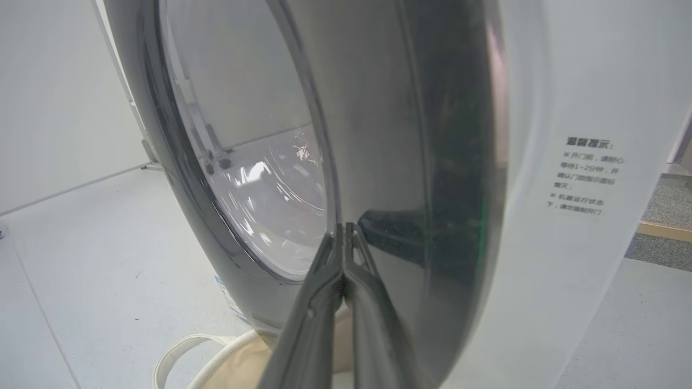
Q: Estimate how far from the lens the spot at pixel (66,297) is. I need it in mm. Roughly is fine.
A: Approximately 738 millimeters.
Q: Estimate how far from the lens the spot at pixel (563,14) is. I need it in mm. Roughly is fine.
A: Approximately 130 millimeters.
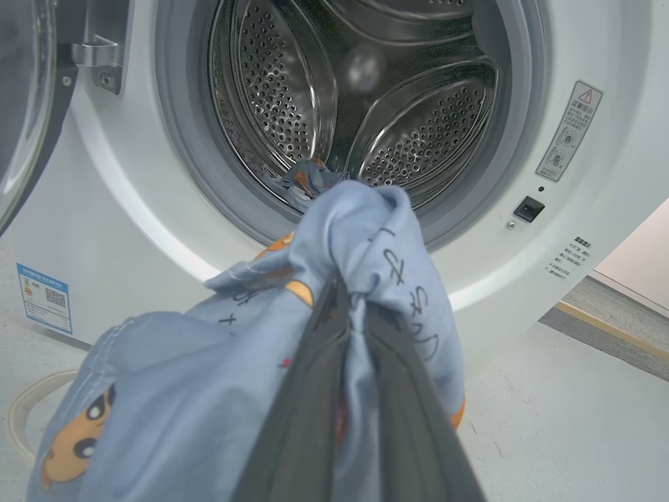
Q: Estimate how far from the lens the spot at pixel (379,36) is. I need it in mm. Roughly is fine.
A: Approximately 536 millimeters.
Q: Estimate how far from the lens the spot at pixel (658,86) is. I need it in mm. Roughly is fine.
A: Approximately 225 millimeters.
